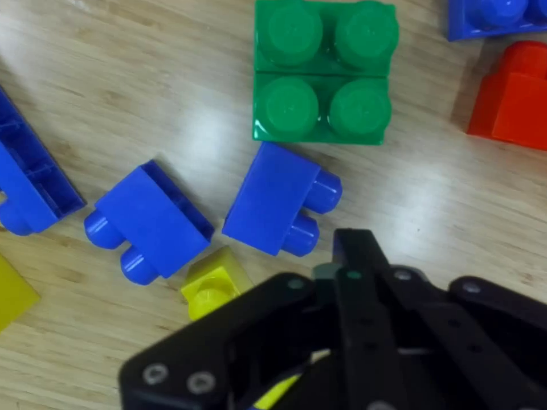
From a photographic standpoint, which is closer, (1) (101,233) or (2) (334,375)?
(2) (334,375)

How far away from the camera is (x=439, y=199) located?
0.939ft

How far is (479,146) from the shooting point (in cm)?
27.8

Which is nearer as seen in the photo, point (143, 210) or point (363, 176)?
point (143, 210)

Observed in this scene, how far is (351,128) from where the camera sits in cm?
17.5

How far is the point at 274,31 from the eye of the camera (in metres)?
0.166

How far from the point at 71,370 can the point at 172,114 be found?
203 mm

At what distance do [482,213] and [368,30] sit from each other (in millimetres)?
181

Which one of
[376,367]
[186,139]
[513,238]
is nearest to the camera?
[376,367]

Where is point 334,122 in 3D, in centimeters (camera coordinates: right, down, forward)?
(2.6, -3.5, 17.7)

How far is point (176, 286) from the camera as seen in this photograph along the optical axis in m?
0.296

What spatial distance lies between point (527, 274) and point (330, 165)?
168 mm

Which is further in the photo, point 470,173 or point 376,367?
point 470,173

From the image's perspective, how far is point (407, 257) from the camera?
297 millimetres

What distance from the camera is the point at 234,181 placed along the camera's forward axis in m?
0.280

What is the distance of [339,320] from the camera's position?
0.098 meters

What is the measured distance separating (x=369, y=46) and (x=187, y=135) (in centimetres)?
14.2

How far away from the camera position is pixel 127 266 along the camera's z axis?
26.3cm

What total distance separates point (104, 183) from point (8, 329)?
13.0 cm

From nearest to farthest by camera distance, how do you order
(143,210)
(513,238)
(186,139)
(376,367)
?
1. (376,367)
2. (143,210)
3. (186,139)
4. (513,238)

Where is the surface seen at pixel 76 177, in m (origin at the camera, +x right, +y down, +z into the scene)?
(-0.128, -0.018, 0.277)

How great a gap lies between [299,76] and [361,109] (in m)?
0.033

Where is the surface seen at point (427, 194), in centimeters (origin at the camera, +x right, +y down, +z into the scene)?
(10.6, -0.7, 28.5)
